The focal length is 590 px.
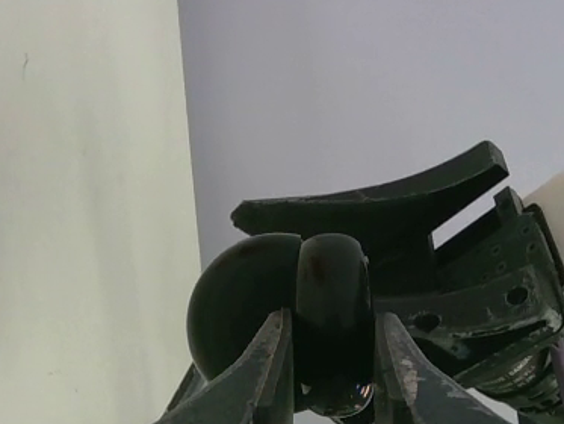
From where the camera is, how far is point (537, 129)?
0.73m

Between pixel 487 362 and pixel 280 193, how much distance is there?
59.0 centimetres

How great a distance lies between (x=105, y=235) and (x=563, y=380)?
1.098 feet

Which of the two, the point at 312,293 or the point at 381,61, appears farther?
the point at 381,61

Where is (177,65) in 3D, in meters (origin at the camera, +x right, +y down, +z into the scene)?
(-0.115, -0.163, 0.685)

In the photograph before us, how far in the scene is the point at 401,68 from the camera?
74.0cm

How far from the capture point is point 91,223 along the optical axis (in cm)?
42.9

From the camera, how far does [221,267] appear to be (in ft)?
0.51

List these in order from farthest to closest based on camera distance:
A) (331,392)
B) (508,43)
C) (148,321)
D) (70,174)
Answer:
(508,43)
(148,321)
(70,174)
(331,392)

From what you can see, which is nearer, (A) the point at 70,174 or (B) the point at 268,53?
(A) the point at 70,174

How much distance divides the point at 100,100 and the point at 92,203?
3.14 inches

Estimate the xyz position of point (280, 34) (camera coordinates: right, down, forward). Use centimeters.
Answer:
(0.0, -22.0, 75.0)

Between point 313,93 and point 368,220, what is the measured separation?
51.6cm

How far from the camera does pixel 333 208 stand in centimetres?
26.3

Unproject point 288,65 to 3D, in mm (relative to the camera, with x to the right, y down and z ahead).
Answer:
(9, -183, 756)

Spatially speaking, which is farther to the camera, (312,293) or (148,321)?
(148,321)

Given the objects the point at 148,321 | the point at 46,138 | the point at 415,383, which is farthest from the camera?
the point at 148,321

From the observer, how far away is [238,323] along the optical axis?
15.2cm

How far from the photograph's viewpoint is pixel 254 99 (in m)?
0.77

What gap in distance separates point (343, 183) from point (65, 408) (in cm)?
47.9

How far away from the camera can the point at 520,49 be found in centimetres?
72.0

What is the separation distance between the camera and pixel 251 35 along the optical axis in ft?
2.47

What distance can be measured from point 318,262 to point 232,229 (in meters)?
0.66
